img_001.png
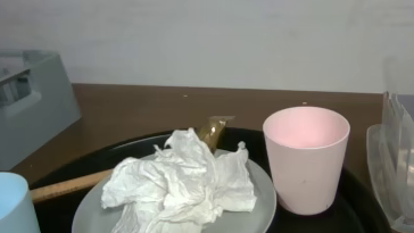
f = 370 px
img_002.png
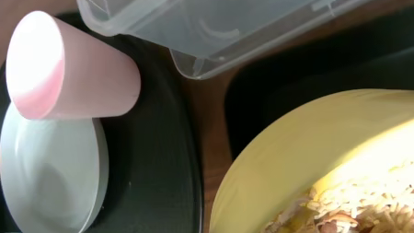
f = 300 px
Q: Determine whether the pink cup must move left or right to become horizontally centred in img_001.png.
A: left
